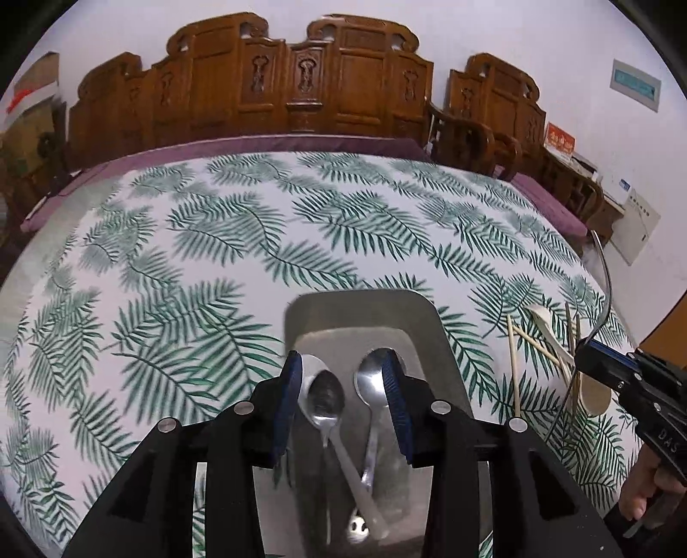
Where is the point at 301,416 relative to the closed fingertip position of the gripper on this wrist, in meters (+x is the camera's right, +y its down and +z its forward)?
(-0.033, 0.063, 0.059)

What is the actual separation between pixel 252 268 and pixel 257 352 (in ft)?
0.363

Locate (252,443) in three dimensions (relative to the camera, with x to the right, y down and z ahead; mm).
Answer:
(-27, 46, 67)

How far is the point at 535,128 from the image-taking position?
3.413 feet

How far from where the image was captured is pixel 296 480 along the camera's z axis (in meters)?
0.157

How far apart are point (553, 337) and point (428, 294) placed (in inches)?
7.09

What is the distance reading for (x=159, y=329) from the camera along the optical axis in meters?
0.223

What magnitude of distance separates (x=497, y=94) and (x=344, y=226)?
4.639 feet

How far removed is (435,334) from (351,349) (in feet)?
0.251

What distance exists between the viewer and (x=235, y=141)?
0.932 metres

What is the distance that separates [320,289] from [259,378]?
11.6 centimetres

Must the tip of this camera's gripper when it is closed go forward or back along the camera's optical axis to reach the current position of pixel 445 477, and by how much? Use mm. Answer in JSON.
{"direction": "back", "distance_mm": 80}

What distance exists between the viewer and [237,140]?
0.947m

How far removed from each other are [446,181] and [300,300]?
51.4 centimetres

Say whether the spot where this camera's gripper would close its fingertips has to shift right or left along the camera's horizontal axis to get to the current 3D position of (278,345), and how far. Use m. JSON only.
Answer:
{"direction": "left", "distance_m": 0.059}

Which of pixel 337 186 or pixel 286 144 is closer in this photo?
pixel 337 186

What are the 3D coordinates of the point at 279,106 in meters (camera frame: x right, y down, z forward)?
(-0.290, -0.842, 0.959)

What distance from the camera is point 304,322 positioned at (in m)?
0.223

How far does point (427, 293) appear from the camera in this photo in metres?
0.297

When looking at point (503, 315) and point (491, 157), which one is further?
point (491, 157)

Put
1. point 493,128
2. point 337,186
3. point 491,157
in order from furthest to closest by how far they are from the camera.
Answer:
point 493,128 → point 491,157 → point 337,186

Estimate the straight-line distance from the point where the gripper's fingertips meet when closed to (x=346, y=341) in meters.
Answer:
0.110

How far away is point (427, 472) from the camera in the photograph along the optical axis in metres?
0.167

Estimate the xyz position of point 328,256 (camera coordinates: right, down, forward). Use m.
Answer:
(-0.018, -0.043, 0.319)

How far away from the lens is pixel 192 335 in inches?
8.89

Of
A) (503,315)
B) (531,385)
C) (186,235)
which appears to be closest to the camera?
(531,385)

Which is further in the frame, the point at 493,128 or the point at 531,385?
the point at 493,128
